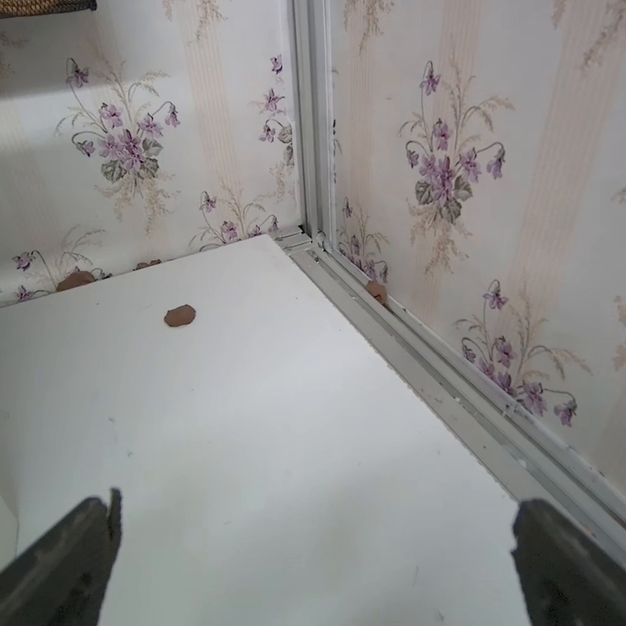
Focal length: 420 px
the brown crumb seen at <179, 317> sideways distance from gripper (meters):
left 0.123
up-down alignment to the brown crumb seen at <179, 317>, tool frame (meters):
down 0.119
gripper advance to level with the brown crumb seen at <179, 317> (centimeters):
28.3
